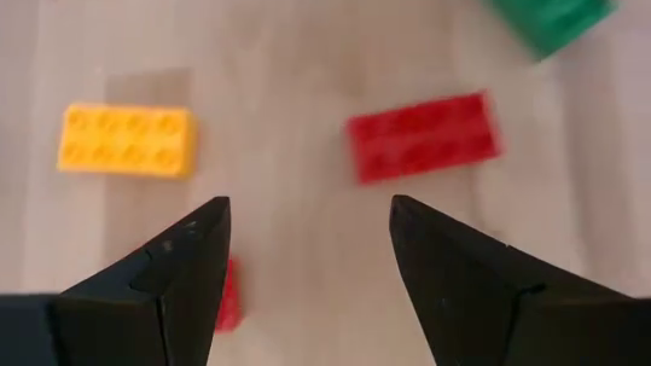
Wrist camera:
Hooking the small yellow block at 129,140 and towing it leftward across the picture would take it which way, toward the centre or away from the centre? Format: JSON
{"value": "away from the centre"}
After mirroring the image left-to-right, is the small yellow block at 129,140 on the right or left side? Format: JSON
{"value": "right"}
